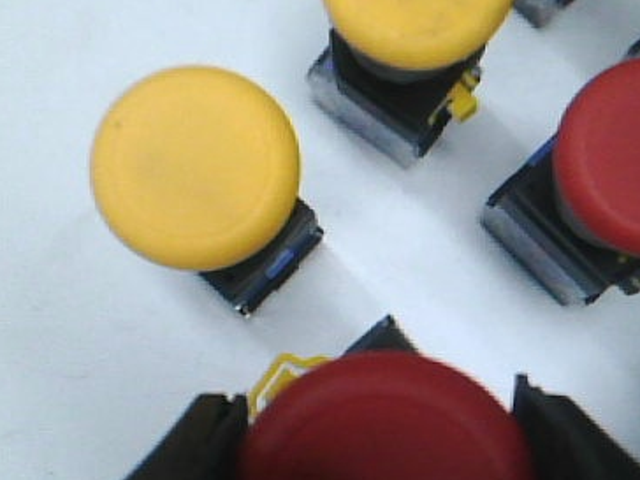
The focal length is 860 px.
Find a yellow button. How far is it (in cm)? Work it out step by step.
Position in the image: (194, 157)
Opposite edges: (92, 168), (298, 168)
Size in pixels = 298 − 92 = 206 px
Real size ≈ 3.7 cm
Depth = focal length × real size ÷ size in pixels = 860 × 3.7 ÷ 206 = 15.4 cm
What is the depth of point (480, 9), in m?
0.164
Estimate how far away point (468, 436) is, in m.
0.104
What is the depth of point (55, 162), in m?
0.232
